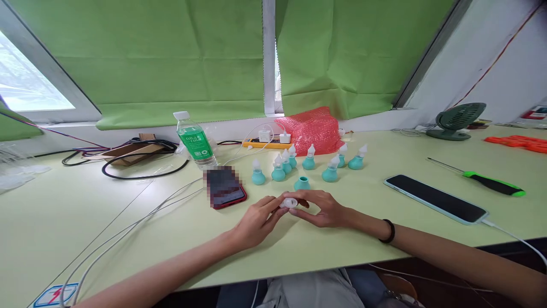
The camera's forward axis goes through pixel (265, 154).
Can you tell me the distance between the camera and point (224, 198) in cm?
30.9

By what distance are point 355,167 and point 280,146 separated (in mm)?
273

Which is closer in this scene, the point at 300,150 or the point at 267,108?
the point at 300,150

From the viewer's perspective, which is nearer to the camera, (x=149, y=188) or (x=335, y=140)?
(x=149, y=188)

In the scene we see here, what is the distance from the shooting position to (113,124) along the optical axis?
56.9 cm

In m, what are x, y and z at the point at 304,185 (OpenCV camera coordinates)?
(0.089, 0.093, 0.309)

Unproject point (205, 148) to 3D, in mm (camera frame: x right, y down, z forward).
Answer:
(-169, -24, 379)

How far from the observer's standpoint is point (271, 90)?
59.4cm

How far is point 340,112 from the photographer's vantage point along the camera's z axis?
60.8cm

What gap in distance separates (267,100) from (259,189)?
527 mm

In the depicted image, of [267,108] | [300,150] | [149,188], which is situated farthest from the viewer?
[267,108]

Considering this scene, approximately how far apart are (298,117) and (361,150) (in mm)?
303

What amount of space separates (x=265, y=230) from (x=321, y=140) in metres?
0.42

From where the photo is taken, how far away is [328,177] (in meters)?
0.35

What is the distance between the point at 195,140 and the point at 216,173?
0.529 ft

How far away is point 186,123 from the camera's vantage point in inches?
13.83

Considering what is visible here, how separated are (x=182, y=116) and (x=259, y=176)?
0.898 feet

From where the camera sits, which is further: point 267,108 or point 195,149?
point 267,108

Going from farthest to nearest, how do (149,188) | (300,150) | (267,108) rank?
(267,108) → (300,150) → (149,188)

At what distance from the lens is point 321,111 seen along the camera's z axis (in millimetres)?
579

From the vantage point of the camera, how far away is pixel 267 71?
0.54m

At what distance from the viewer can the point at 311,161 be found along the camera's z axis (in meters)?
0.40

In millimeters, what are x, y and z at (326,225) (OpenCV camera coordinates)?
(93, 141, 206)
